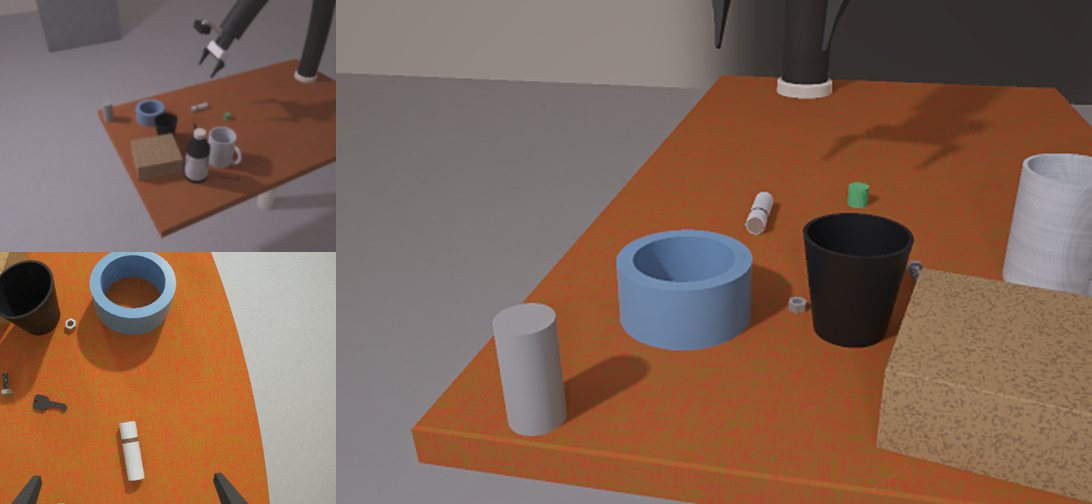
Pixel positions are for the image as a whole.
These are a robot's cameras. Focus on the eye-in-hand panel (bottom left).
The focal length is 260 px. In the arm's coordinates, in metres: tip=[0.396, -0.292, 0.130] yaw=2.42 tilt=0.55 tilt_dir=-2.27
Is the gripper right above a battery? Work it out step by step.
Battery: pixel (131, 451)
Where the gripper would land: (129, 458)
Gap right in the picture ≈ 0.003 m
Gap up in the picture ≈ 0.009 m
Picture right, in the arm's axes = (cos(yaw), sin(yaw)) = (cos(2.42), sin(2.42)) = (-0.751, 0.661)
Picture up, in the arm's axes = (-sin(yaw), cos(yaw)) = (-0.661, -0.751)
Move = gap right × picture right + gap up × picture up = 0.003 × (-0.751, 0.661) + 0.009 × (-0.661, -0.751) = (-0.008, -0.005) m
New position = tip + move = (0.396, -0.292) + (-0.008, -0.005) = (0.388, -0.297) m
Distance to move = √((-0.008)² + (-0.005)²) = 0.009 m
Lined up (within 0.02 m)? 0.009 < 0.02, so yes
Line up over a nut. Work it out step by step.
Nut: pixel (69, 322)
Where the gripper would land: (129, 458)
Gap right in the picture ≈ -0.075 m
Gap up in the picture ≈ 0.167 m
Picture right, in the arm's axes = (cos(yaw), sin(yaw)) = (cos(2.42), sin(2.42)) = (-0.751, 0.661)
Picture up, in the arm's axes = (-sin(yaw), cos(yaw)) = (-0.661, -0.751)
Move = gap right × picture right + gap up × picture up = -0.075 × (-0.751, 0.661) + 0.167 × (-0.661, -0.751) = (-0.054, -0.175) m
New position = tip + move = (0.396, -0.292) + (-0.054, -0.175) = (0.342, -0.467) m
Distance to move = √((-0.054)² + (-0.175)²) = 0.183 m
Lined up before moving (within 0.02 m)? 0.183 ≥ 0.02, so no
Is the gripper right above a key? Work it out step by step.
Key: pixel (47, 403)
Where the gripper would land: (129, 458)
Gap right in the picture ≈ -0.097 m
Gap up in the picture ≈ 0.064 m
Picture right, in the arm's axes = (cos(yaw), sin(yaw)) = (cos(2.42), sin(2.42)) = (-0.751, 0.661)
Picture up, in the arm's axes = (-sin(yaw), cos(yaw)) = (-0.661, -0.751)
Move = gap right × picture right + gap up × picture up = -0.097 × (-0.751, 0.661) + 0.064 × (-0.661, -0.751) = (0.031, -0.112) m
New position = tip + move = (0.396, -0.292) + (0.031, -0.112) = (0.427, -0.404) m
Distance to move = √(0.031² + (-0.112)²) = 0.116 m
Lined up (within 0.02 m)? 0.116 ≥ 0.02, so no
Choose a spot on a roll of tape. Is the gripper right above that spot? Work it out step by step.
Roll of tape: pixel (132, 268)
Where the gripper would land: (129, 458)
Gap right in the picture ≈ 0.007 m
Gap up in the picture ≈ 0.237 m
Picture right, in the arm's axes = (cos(yaw), sin(yaw)) = (cos(2.42), sin(2.42)) = (-0.751, 0.661)
Picture up, in the arm's axes = (-sin(yaw), cos(yaw)) = (-0.661, -0.751)
Move = gap right × picture right + gap up × picture up = 0.007 × (-0.751, 0.661) + 0.237 × (-0.661, -0.751) = (-0.162, -0.173) m
New position = tip + move = (0.396, -0.292) + (-0.162, -0.173) = (0.234, -0.465) m
Distance to move = √((-0.162)² + (-0.173)²) = 0.237 m
Lined up (within 0.02 m)? 0.237 ≥ 0.02, so no
